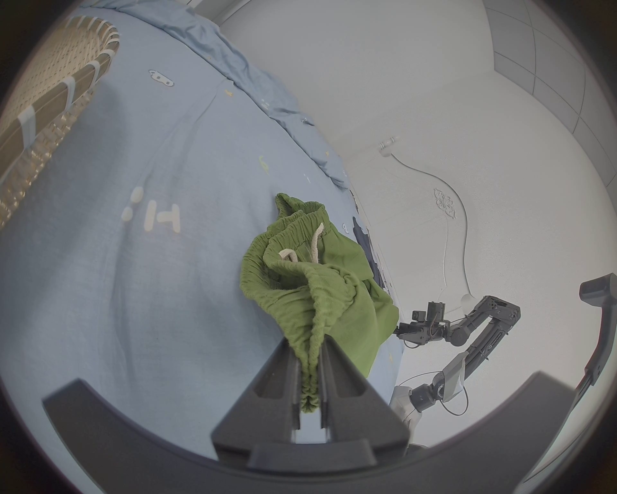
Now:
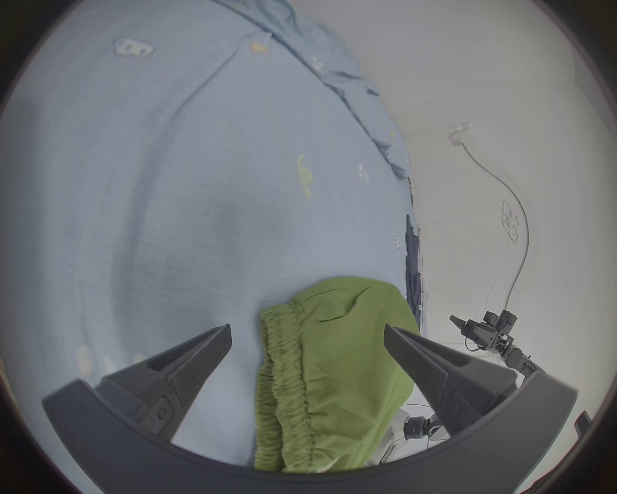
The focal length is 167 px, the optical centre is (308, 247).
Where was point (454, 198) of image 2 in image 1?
[392, 199]
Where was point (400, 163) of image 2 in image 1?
[338, 176]
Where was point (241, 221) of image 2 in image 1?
[233, 174]
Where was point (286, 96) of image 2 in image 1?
[248, 124]
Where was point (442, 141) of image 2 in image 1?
[375, 156]
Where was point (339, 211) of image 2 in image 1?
[289, 190]
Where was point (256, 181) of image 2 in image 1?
[238, 160]
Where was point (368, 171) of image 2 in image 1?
[310, 177]
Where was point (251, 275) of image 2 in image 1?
[239, 199]
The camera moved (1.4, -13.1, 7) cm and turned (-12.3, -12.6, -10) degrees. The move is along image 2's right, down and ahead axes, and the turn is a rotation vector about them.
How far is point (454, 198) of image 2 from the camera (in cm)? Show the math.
In image 1: (392, 199)
Lens distortion: too large to triangulate
Depth by eye ≈ 74.7 cm
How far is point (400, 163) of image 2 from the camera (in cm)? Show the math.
In image 1: (338, 176)
Lens distortion: too large to triangulate
Depth by eye ≈ 59.6 cm
